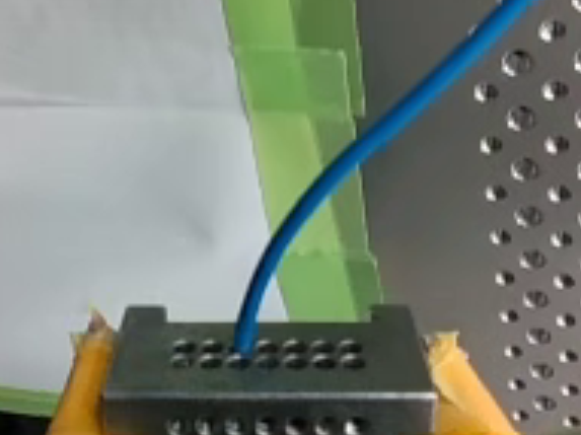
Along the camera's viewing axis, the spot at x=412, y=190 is 0.323 m out.
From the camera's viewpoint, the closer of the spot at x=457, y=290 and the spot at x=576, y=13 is the spot at x=576, y=13.
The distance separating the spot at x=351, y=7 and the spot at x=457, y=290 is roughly 0.123 m.
